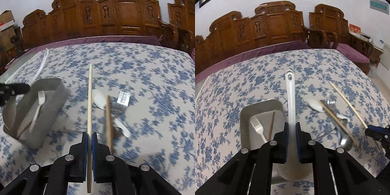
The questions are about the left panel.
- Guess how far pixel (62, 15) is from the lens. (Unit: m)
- Somewhere near 1.141 m.
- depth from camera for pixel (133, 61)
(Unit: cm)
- Looks like 42.5 cm.
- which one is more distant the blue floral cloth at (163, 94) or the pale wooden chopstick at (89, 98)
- The blue floral cloth sits farther back.
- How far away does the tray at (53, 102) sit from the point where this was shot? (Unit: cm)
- 27.1 cm from the camera.
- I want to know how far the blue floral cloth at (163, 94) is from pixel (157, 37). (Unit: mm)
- 1038 mm or so.
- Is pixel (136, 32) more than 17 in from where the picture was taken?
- Yep.
